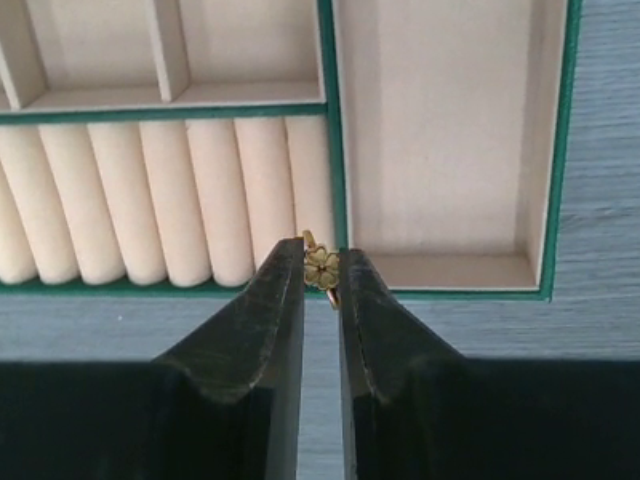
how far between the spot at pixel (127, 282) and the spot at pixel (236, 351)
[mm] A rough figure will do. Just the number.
153

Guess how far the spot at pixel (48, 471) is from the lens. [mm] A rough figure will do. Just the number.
32

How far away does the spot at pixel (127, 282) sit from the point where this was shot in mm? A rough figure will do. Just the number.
228

